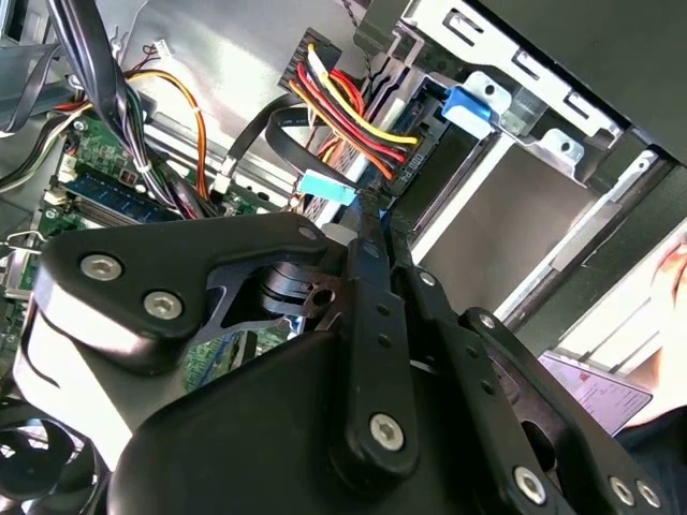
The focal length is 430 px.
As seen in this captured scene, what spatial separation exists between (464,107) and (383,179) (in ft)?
0.12

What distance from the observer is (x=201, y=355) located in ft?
1.22

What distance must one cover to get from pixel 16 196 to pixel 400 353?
33.9 cm

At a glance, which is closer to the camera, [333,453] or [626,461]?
[333,453]

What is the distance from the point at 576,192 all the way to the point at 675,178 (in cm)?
4.6

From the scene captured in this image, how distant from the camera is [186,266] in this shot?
8.1cm

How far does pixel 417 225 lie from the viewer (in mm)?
169

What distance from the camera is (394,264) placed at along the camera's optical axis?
12.4 centimetres

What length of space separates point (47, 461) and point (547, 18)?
0.39m

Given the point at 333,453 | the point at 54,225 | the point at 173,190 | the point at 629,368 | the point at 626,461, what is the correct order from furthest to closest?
the point at 629,368, the point at 54,225, the point at 173,190, the point at 626,461, the point at 333,453

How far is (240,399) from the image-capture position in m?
0.07

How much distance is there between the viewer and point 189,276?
0.260ft

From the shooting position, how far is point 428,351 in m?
0.10

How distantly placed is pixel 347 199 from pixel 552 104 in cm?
7.5

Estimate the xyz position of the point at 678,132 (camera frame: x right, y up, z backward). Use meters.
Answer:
(0.107, 0.039, -0.133)

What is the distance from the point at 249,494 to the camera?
0.06 m

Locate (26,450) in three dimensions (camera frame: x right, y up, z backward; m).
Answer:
(-0.227, -0.140, -0.303)

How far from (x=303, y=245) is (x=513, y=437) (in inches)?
2.42

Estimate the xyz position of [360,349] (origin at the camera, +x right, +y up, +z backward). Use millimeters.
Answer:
(3, -17, -78)

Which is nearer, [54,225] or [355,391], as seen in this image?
[355,391]

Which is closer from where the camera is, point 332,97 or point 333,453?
point 333,453

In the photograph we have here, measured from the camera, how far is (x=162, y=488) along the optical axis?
51 mm

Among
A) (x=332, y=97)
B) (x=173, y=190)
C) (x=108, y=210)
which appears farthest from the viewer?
(x=108, y=210)
